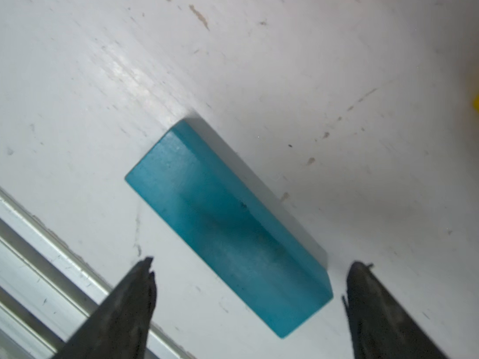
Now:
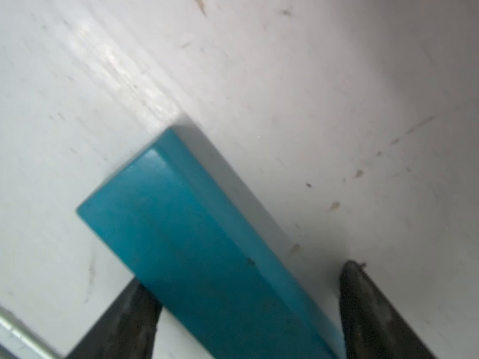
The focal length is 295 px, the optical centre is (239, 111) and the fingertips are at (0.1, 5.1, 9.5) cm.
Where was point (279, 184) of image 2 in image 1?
[268, 146]
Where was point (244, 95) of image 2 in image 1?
[239, 83]
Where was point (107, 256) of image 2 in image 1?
[148, 210]
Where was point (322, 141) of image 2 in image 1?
[297, 112]
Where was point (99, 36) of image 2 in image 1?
[139, 50]
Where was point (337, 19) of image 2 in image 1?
[299, 25]
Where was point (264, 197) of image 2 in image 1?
[256, 160]
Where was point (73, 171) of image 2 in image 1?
[123, 146]
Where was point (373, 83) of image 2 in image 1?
[329, 67]
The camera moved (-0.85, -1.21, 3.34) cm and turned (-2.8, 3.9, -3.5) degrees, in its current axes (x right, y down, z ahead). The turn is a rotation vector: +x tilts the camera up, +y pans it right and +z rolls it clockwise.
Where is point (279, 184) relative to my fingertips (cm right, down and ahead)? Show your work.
In image 1: (268, 146)
Lens distortion: small
With the camera's turn undone = (268, 146) rotated by (2.8, -3.9, 3.5) degrees = (246, 132)
Disparity in y = 132 - 184 = -52 px
Pixels from centre = 132 - 111 = 21 px
Depth = (focal length × move down - pixels from centre × move ahead) / disparity = (295 × (-1.21) - 21 × 3.34) / (-52) = (-356.95 - 70.14) / (-52) = -427.09 / (-52) = 8.2 cm
Right of the camera = (x - centre x) × depth / focal length = (279 - 239) × 8.2 / 295 = 1.1 cm
Down from the camera = (y - centre y) × depth / focal length = (184 - 111) × 8.2 / 295 = 2.0 cm
Offset = (right, down, depth) - fingertips = (1.1, 2.0, 8.2) - (0.1, 5.1, 9.5) = (1.0, -3.1, -1.3) cm
If I closed now, would that point be between the fingertips? no
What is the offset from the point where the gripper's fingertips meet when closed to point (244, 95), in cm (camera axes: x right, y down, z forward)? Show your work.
In image 1: (239, 83)
Lens distortion: small
With the camera's turn undone = (239, 83) rotated by (2.8, -3.9, 3.5) degrees = (221, 68)
Disparity in y = 68 - 95 = -27 px
Pixels from centre = 68 - 111 = -43 px
Depth = (focal length × move down - pixels from centre × move ahead) / disparity = (295 × (-1.21) - (-43) × 3.34) / (-27) = (-356.95 - (-143.62)) / (-27) = -213.33 / (-27) = 7.9 cm
Right of the camera = (x - centre x) × depth / focal length = (244 - 239) × 7.9 / 295 = 0.1 cm
Down from the camera = (y - centre y) × depth / focal length = (95 - 111) × 7.9 / 295 = -0.4 cm
Offset = (right, down, depth) - fingertips = (0.1, -0.4, 7.9) - (0.1, 5.1, 9.5) = (0.0, -5.5, -1.6) cm
If I closed now, would that point be between the fingertips? no
